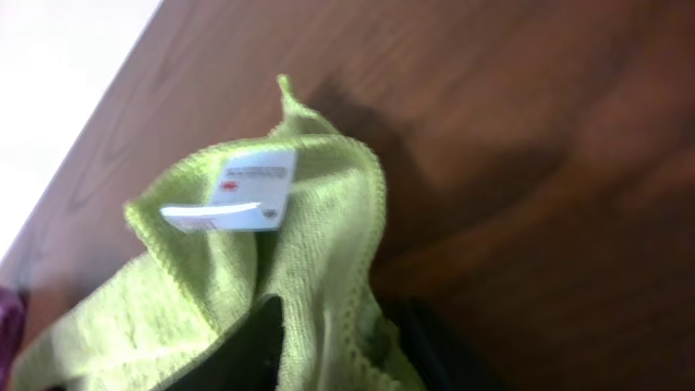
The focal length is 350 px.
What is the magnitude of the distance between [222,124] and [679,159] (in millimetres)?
180

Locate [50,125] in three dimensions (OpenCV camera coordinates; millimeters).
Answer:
(-375, -88, 437)

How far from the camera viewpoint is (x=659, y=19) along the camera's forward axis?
7.4 cm

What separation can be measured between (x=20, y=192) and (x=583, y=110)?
2.285 feet

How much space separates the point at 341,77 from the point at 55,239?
409 mm

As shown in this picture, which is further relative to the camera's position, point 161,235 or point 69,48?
point 69,48

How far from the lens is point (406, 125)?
11.0 cm

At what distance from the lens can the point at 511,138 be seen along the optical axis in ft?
0.292

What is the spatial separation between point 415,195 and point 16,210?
70.0 cm

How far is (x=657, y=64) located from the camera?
0.240ft

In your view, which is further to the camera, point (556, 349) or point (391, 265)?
point (391, 265)

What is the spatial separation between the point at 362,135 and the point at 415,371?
7.4 centimetres

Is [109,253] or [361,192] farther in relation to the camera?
[109,253]

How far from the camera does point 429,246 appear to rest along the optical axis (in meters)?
0.096

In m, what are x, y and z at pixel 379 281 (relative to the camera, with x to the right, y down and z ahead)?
(0.009, 0.025, 0.104)

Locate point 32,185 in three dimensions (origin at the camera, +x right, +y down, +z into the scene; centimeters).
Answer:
(-46.4, -1.4, 51.0)

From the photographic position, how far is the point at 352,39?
0.135m

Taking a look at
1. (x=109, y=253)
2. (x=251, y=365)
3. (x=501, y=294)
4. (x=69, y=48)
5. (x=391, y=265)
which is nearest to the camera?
(x=251, y=365)

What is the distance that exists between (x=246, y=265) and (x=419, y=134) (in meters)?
0.067

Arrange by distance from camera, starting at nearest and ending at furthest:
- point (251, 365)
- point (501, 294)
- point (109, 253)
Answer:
point (251, 365) → point (501, 294) → point (109, 253)

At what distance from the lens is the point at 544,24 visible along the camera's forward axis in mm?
90

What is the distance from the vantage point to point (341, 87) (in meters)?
0.134

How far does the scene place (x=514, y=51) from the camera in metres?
0.093
